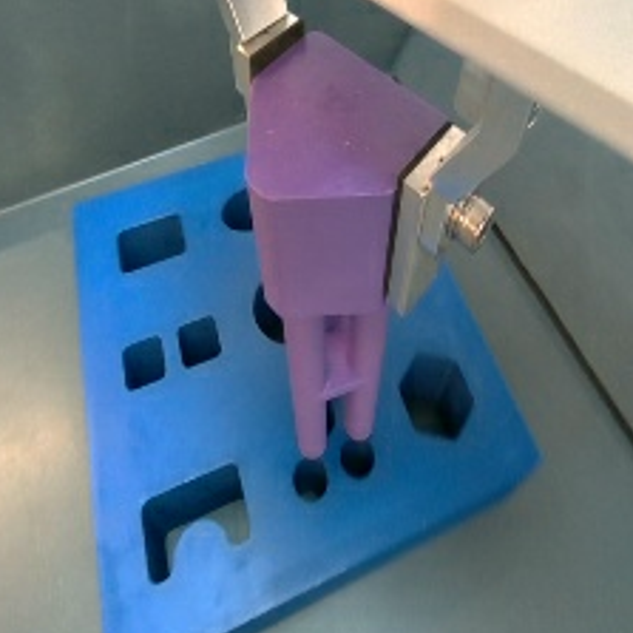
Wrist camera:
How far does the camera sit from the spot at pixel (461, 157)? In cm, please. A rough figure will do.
10cm
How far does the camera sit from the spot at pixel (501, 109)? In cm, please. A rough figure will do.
9cm
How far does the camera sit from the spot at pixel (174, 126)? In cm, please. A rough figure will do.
39cm
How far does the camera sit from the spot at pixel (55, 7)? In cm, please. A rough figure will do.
31cm
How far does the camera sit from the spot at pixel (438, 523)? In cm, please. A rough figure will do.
23cm
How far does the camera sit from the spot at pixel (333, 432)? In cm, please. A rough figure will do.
24cm
